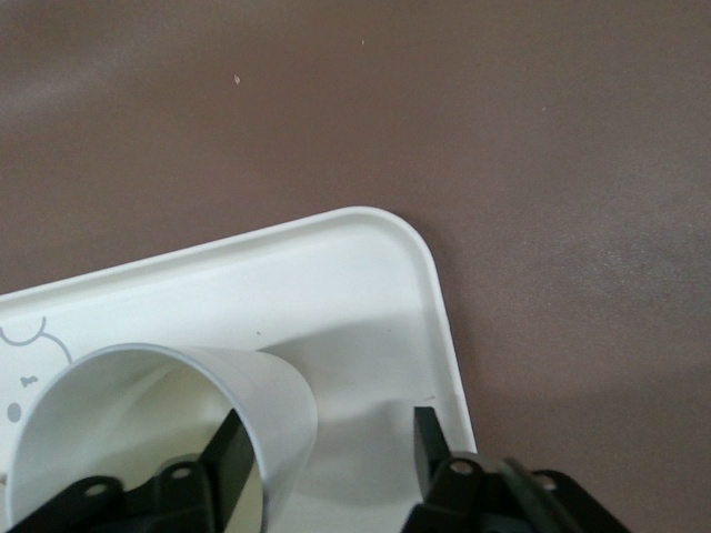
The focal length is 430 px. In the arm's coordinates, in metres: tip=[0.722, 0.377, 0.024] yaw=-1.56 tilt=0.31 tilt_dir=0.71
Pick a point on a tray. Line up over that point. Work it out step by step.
Tray: at (367, 254)
Where the gripper would land: (329, 424)
Error right in the image ≈ 0.013 m
Error up in the image ≈ 0.068 m
Image right, in the arm's axes = (cos(yaw), sin(yaw)) = (cos(-1.56), sin(-1.56)) = (0.011, -1.000)
Image up, in the arm's axes = (-sin(yaw), cos(yaw)) = (1.000, 0.011)
Move = error right × image right + error up × image up = 0.013 × (0.011, -1.000) + 0.068 × (1.000, 0.011) = (0.068, -0.012) m
Target = tip + move = (0.722, 0.377) + (0.068, -0.012) = (0.790, 0.365) m
Distance to move = √(0.068² + (-0.012)²) = 0.069 m
Lined up before moving (within 0.02 m)? 0.069 ≥ 0.02, so no
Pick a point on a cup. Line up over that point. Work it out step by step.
Cup: at (154, 410)
Where the gripper would land: (329, 424)
Error right in the image ≈ -0.071 m
Error up in the image ≈ 0.005 m
Image right, in the arm's axes = (cos(yaw), sin(yaw)) = (cos(-1.56), sin(-1.56)) = (0.011, -1.000)
Image up, in the arm's axes = (-sin(yaw), cos(yaw)) = (1.000, 0.011)
Move = error right × image right + error up × image up = -0.071 × (0.011, -1.000) + 0.005 × (1.000, 0.011) = (0.004, 0.071) m
Target = tip + move = (0.722, 0.377) + (0.004, 0.071) = (0.726, 0.448) m
Distance to move = √(0.004² + 0.071²) = 0.071 m
Lined up before moving (within 0.02 m)? 0.071 ≥ 0.02, so no
